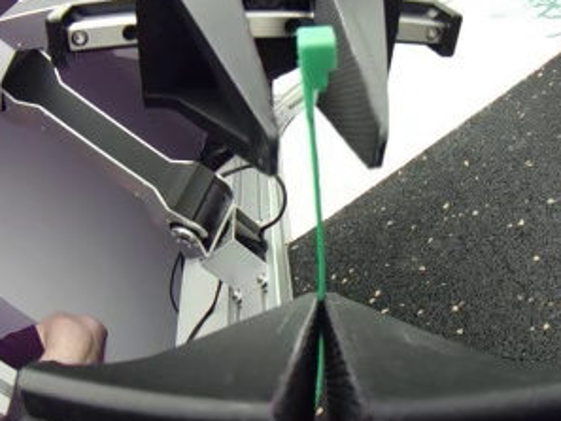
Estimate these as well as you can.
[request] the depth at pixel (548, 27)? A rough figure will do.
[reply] 44cm.
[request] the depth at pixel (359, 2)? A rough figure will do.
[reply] 12cm.
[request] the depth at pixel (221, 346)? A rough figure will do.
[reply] 6cm.
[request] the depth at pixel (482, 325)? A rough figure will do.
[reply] 29cm.
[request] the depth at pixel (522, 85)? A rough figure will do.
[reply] 40cm.
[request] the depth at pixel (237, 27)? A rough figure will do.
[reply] 11cm.
